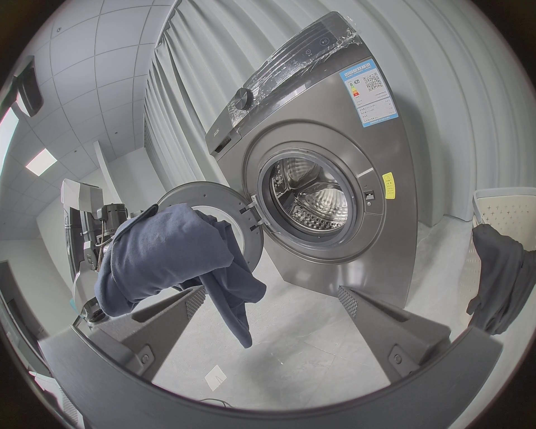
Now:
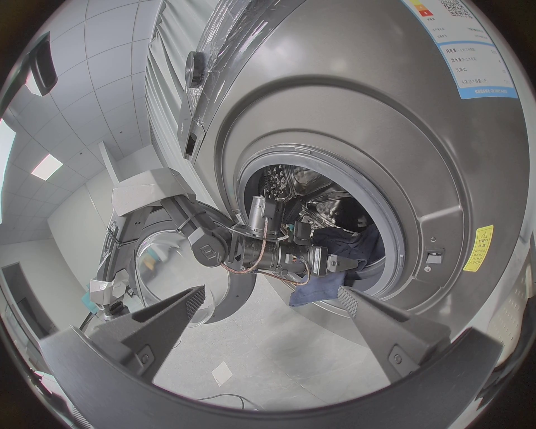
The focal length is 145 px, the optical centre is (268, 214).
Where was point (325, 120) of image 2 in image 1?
[313, 138]
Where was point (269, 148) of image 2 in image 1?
[285, 149]
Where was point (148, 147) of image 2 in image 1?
[141, 149]
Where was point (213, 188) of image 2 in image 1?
[235, 175]
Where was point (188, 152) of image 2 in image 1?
[216, 150]
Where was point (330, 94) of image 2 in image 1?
[316, 128]
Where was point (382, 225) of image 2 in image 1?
[340, 182]
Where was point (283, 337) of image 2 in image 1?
[283, 306]
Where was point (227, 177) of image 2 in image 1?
[250, 167]
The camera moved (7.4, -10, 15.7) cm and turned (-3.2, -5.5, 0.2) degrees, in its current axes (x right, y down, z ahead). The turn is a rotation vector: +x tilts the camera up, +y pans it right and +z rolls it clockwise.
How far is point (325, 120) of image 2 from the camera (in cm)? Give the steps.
Same point in image 1: (313, 138)
Lens distortion: too large to triangulate
Estimated depth ≈ 11.1 cm
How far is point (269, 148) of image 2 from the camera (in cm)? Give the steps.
Same point in image 1: (285, 149)
Lens distortion: small
Without the rotation = (285, 149) rotated by (3.2, 5.5, -0.2) degrees = (300, 138)
Shift in x = 300 − 269 = 31 px
Pixels from centre = 300 − 268 = 32 px
Depth = (focal length × move right − pixels from centre × move ahead) / shift = (145 × 7.4 − 32 × 15.7) / 31 = (1073 − 502.4) / 31 = 570.6 / 31 = 18.4 cm
